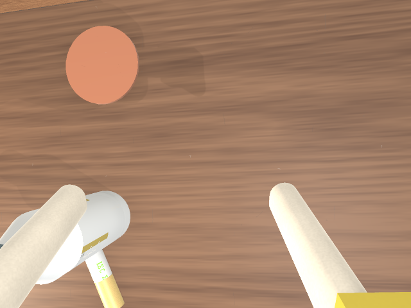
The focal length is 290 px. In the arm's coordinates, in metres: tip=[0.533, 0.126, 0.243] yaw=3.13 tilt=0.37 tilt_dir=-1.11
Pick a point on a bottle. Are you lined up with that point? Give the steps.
Bottle: pixel (86, 235)
Where the gripper would land: (221, 169)
Offset right in the image: about -0.107 m
Offset up in the image: about -0.051 m
Image right, in the arm's axes = (cos(yaw), sin(yaw)) = (cos(3.13), sin(3.13)) = (-1.000, 0.012)
Image up, in the arm's axes = (-sin(yaw), cos(yaw)) = (-0.012, -1.000)
Move = offset right * image right + offset up * image up = -0.107 * (-1.000, 0.012) + (-0.051) * (-0.012, -1.000) = (0.108, 0.050) m
New position = tip + move = (0.533, 0.126) + (0.108, 0.050) = (0.641, 0.176) m
Distance to move = sqrt(0.108^2 + 0.050^2) = 0.119 m
Lined up (within 0.02 m)? 0.119 >= 0.02, so no
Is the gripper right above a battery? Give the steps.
Battery: pixel (104, 280)
Where the gripper would land: (221, 169)
Offset right in the image: about -0.130 m
Offset up in the image: about -0.125 m
Image right, in the arm's axes = (cos(yaw), sin(yaw)) = (cos(3.13), sin(3.13)) = (-1.000, 0.012)
Image up, in the arm's axes = (-sin(yaw), cos(yaw)) = (-0.012, -1.000)
Move = offset right * image right + offset up * image up = -0.130 * (-1.000, 0.012) + (-0.125) * (-0.012, -1.000) = (0.132, 0.123) m
New position = tip + move = (0.533, 0.126) + (0.132, 0.123) = (0.665, 0.249) m
Distance to move = sqrt(0.132^2 + 0.123^2) = 0.180 m
Lined up (within 0.02 m)? 0.180 >= 0.02, so no
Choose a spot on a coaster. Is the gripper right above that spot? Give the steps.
Coaster: pixel (102, 65)
Where the gripper would land: (221, 169)
Offset right in the image: about -0.136 m
Offset up in the image: about 0.120 m
Image right, in the arm's axes = (cos(yaw), sin(yaw)) = (cos(3.13), sin(3.13)) = (-1.000, 0.012)
Image up, in the arm's axes = (-sin(yaw), cos(yaw)) = (-0.012, -1.000)
Move = offset right * image right + offset up * image up = -0.136 * (-1.000, 0.012) + 0.120 * (-0.012, -1.000) = (0.135, -0.122) m
New position = tip + move = (0.533, 0.126) + (0.135, -0.122) = (0.668, 0.004) m
Distance to move = sqrt(0.135^2 + (-0.122)^2) = 0.182 m
Lined up (within 0.02 m)? 0.182 >= 0.02, so no
